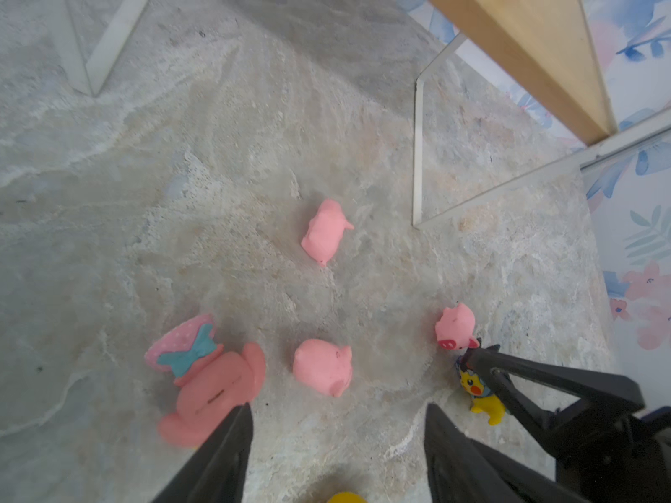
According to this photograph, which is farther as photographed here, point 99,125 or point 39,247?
point 99,125

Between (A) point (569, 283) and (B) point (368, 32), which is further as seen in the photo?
(A) point (569, 283)

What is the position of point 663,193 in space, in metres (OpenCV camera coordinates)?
(0.610, -0.101, 0.521)

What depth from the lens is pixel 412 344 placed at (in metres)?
0.26

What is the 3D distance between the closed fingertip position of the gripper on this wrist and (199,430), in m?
0.09

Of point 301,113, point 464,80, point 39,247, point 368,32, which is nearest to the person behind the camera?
point 39,247

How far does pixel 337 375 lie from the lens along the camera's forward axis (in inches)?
7.39

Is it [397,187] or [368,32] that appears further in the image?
[368,32]

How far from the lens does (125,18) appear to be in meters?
0.20

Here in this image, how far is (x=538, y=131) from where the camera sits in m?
0.53

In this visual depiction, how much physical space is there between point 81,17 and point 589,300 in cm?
68.2

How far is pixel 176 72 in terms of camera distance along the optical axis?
0.707 ft

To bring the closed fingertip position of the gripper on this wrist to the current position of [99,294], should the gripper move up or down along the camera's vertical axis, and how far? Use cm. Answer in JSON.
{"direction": "up", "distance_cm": 2.9}

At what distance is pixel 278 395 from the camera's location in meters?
0.19

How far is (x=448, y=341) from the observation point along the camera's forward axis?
25.2 cm

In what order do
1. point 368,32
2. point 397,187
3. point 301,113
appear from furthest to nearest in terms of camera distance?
point 368,32 → point 397,187 → point 301,113

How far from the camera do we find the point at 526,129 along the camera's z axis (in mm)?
506

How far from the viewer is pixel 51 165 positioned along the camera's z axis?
0.17 m

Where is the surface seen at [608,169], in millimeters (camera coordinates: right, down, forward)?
(588, -164, 604)

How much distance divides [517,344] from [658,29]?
19.66 inches

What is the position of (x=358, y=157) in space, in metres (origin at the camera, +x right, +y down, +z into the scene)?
(0.024, -0.089, 0.286)

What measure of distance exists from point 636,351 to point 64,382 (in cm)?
77.9

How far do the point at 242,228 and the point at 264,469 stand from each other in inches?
5.96

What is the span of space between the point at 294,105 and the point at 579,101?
0.21 meters

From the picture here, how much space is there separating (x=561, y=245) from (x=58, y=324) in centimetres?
60.5

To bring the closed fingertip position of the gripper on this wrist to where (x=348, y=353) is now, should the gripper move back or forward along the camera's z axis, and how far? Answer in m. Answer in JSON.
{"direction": "forward", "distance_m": 0.105}

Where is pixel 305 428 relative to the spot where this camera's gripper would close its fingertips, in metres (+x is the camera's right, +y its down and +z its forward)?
(-0.022, 0.064, 0.101)
